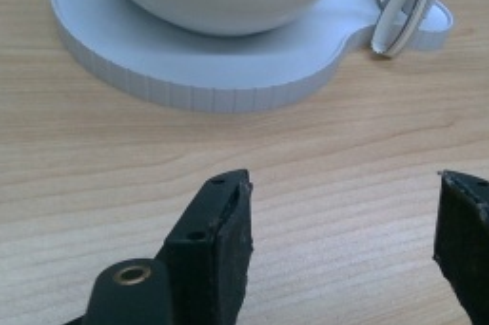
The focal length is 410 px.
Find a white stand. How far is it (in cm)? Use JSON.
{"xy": [185, 69], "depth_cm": 20.3}
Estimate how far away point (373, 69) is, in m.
0.262
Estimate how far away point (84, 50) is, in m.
0.199
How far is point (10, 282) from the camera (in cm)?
13.7
